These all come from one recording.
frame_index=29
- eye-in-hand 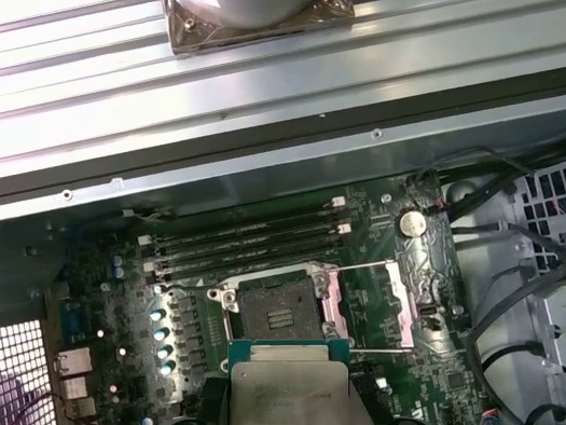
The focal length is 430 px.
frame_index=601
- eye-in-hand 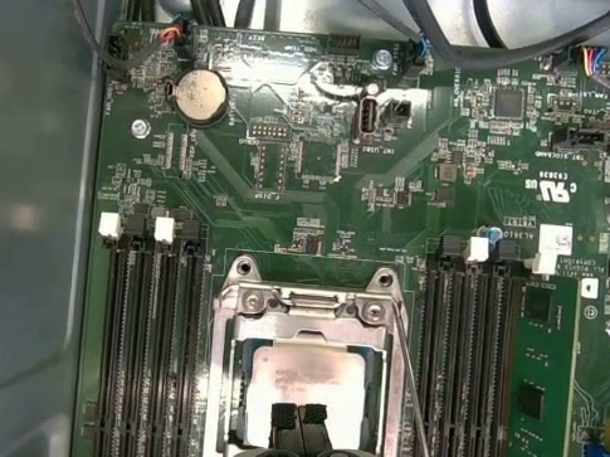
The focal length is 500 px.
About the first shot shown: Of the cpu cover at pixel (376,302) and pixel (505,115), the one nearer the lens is pixel (505,115).
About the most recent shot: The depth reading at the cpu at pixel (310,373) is 18.8 cm.
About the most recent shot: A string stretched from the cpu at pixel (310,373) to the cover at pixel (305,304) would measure 2.6 cm.
